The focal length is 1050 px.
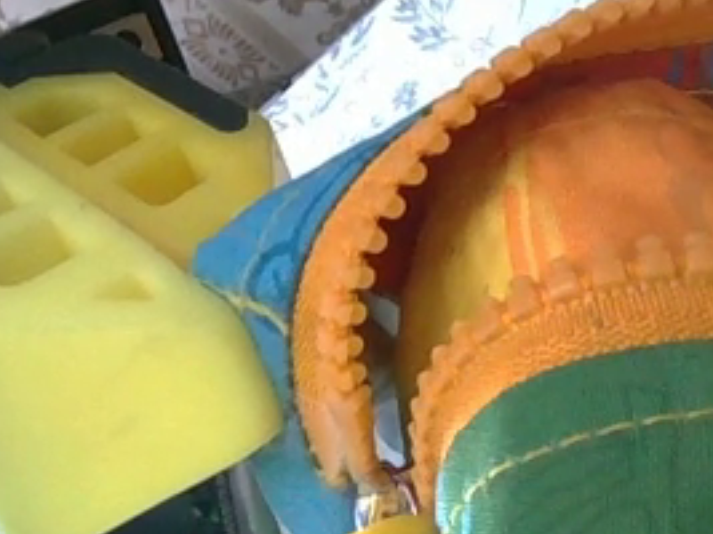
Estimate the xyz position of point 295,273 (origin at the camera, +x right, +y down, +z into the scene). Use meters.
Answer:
(-0.006, 0.000, 0.103)

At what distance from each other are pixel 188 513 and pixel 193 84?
0.33m

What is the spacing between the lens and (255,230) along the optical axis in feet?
0.35

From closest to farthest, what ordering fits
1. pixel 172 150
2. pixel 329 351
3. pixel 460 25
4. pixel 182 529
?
1. pixel 329 351
2. pixel 172 150
3. pixel 182 529
4. pixel 460 25

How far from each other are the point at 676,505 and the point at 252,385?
5.1cm

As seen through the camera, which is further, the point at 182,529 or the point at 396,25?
the point at 396,25

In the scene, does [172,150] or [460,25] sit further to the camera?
[460,25]

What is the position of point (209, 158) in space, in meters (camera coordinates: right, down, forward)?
(-0.018, -0.013, 0.129)

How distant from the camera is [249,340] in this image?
0.346 feet

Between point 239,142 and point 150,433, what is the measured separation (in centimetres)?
3.9

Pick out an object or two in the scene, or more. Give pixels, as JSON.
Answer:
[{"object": "orange zipper", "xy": [647, 268]}]

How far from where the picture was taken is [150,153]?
0.13m

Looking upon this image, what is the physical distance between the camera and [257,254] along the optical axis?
105 mm

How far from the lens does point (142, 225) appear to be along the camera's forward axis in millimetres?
120

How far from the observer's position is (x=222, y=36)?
2.180 ft

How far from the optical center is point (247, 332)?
105 mm

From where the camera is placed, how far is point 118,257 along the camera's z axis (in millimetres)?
112
